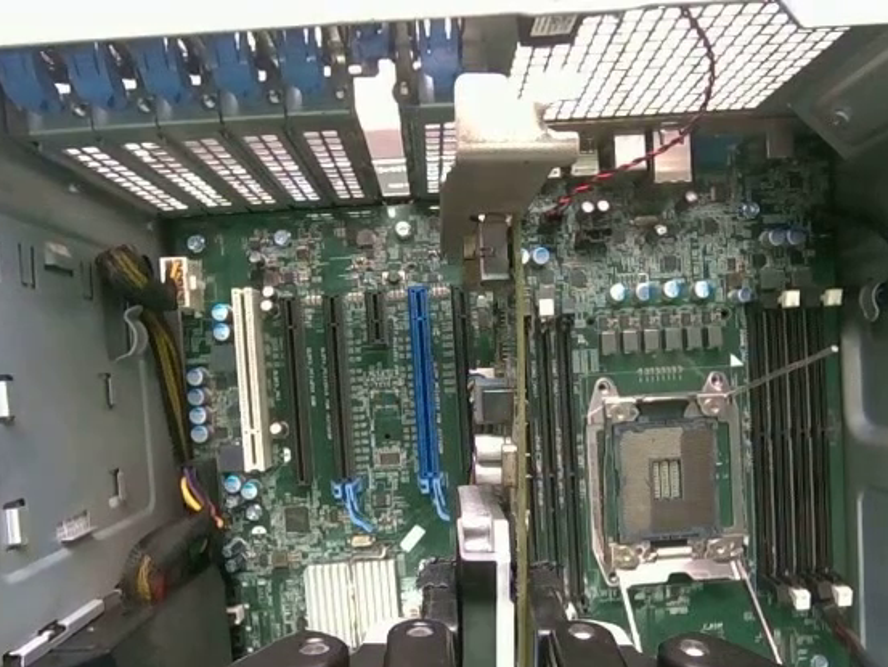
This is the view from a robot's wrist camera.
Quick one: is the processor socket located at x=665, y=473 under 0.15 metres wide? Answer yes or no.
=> Yes
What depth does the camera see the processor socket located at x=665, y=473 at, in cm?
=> 31.4 centimetres
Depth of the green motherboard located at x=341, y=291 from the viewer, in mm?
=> 309 millimetres
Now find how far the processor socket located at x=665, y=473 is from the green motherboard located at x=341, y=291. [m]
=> 0.183 metres
